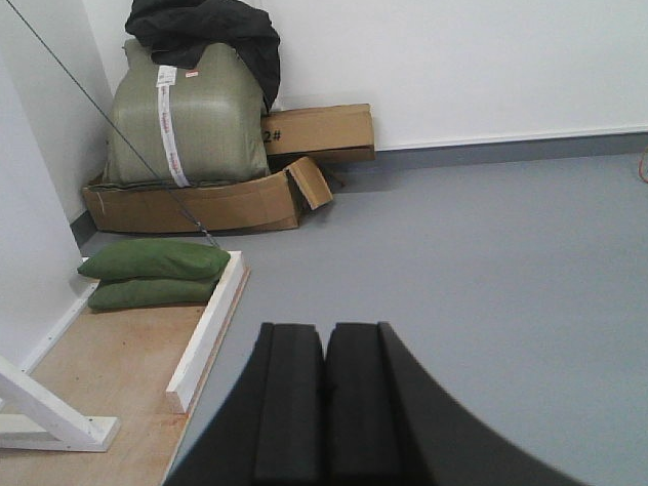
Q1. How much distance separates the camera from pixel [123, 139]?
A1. 189.4 cm

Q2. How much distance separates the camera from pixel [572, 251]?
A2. 169.4 cm

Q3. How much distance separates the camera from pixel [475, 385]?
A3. 125.6 cm

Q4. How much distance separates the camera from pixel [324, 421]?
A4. 10.0 cm

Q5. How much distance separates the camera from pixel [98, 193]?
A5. 201.5 cm

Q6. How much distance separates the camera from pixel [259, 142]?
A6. 197.2 cm

